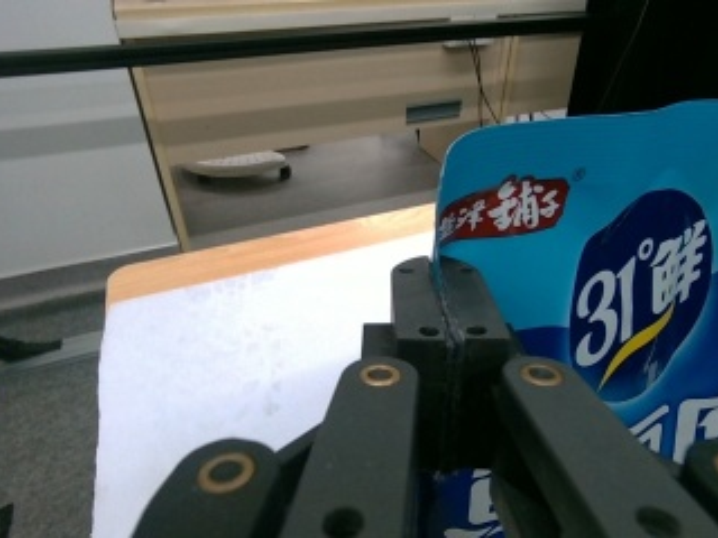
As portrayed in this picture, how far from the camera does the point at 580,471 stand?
5.1 centimetres

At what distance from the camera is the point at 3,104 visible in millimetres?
1196

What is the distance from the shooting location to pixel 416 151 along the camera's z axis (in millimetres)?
2335

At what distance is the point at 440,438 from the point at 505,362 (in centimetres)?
1.7

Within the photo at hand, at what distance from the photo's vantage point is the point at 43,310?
1.427 m

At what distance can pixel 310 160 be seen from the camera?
2.228m

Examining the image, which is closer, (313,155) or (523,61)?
(523,61)

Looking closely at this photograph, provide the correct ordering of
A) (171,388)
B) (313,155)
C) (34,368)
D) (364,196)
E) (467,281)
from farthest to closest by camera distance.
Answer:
(313,155)
(364,196)
(34,368)
(171,388)
(467,281)

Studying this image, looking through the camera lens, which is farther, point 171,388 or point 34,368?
point 34,368

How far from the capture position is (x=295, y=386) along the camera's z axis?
38.8 centimetres

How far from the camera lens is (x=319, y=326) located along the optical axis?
445 mm

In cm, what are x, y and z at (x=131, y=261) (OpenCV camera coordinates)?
(-70.1, -2.4, 153.0)

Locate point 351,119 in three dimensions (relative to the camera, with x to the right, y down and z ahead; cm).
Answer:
(-2.4, -48.3, 158.0)

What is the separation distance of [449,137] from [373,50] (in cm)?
69.4

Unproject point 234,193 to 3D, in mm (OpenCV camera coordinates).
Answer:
(-498, -302, 1978)

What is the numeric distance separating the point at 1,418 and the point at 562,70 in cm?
196.4

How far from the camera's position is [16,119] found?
1223 millimetres

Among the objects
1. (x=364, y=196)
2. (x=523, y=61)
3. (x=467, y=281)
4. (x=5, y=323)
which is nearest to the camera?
(x=467, y=281)

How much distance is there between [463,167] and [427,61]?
1.596m

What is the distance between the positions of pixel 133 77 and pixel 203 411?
118.8 cm

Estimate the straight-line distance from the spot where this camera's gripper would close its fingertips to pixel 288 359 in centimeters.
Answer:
31.6

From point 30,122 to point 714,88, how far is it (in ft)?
6.046

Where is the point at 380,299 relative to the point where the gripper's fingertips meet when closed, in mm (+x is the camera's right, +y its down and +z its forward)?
(7, 22, 363)

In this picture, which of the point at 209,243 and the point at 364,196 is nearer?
the point at 209,243

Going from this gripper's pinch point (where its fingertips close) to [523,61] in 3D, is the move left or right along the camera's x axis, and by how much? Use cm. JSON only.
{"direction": "right", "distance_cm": 55.7}

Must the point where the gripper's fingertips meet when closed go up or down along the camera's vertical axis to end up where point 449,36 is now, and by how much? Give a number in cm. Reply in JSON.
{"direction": "up", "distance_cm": 58.1}

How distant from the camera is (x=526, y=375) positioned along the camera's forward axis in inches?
2.76
